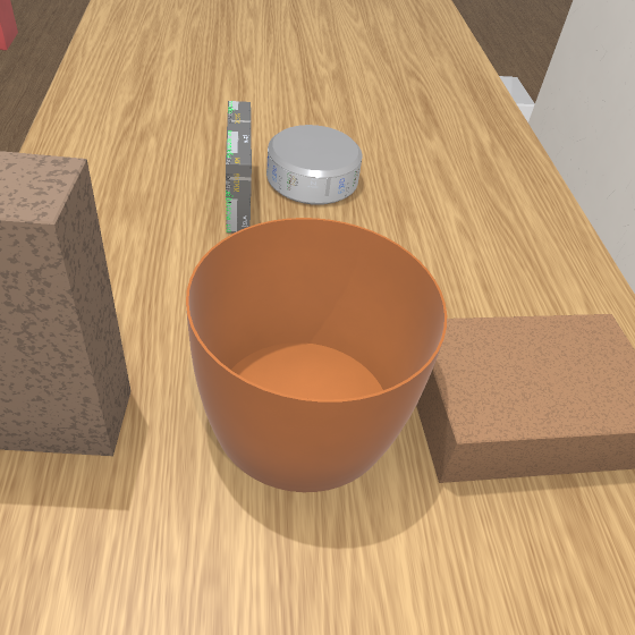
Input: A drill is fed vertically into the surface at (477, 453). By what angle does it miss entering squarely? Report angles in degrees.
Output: 90°
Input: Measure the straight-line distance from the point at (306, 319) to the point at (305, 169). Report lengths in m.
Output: 0.166 m
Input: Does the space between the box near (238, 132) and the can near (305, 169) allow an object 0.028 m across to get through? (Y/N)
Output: N
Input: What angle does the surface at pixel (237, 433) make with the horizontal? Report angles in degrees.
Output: 85°
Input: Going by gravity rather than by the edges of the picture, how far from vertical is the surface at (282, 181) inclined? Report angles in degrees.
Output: 0°
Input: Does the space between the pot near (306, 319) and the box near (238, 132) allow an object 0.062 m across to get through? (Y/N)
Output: Y
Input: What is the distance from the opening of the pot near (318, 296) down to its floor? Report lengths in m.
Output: 0.098 m
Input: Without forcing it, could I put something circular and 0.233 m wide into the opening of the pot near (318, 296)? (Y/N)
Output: N
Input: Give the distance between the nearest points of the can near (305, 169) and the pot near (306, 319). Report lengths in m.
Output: 0.156 m
